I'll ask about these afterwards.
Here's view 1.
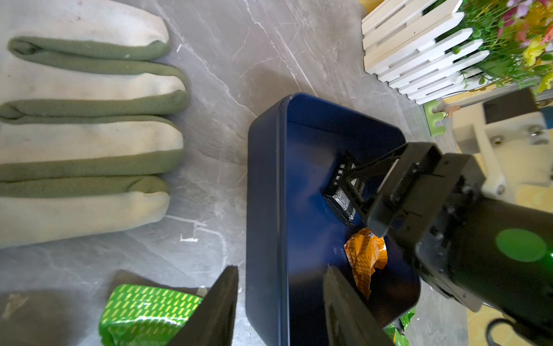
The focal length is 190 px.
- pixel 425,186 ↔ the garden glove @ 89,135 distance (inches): 8.4
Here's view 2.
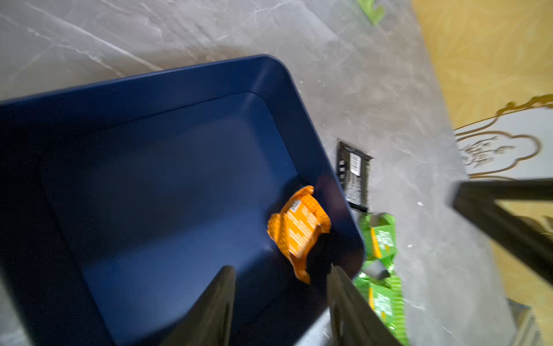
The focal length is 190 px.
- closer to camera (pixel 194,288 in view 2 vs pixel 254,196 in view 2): pixel 194,288 in view 2
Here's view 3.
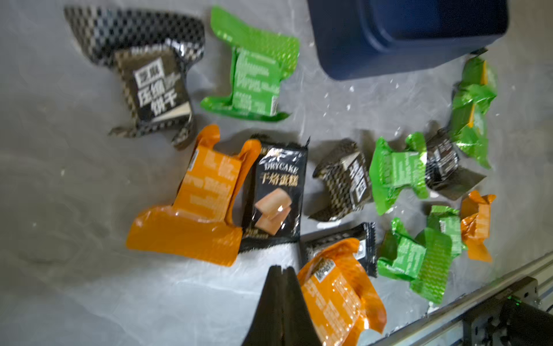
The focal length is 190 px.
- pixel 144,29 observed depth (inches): 4.4
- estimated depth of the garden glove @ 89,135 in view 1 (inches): 4.7
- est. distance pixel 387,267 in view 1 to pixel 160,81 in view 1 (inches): 11.8
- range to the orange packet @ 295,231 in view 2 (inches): 7.1
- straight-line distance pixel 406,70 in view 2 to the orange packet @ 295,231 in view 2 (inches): 14.4
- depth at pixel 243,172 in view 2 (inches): 7.5
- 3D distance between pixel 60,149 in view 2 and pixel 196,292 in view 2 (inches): 5.5
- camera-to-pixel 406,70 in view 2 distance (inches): 14.2
